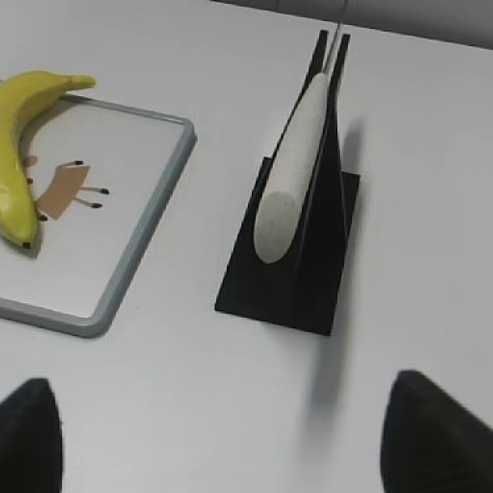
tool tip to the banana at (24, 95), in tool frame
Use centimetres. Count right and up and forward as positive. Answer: -15, 0, 42
